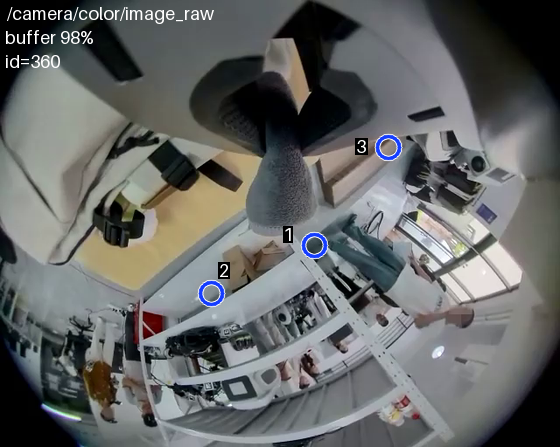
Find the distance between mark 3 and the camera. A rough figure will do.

approx. 127 cm

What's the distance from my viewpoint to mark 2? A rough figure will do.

approx. 130 cm

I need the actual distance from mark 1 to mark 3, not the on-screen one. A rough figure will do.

approx. 160 cm

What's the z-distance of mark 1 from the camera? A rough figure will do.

approx. 153 cm

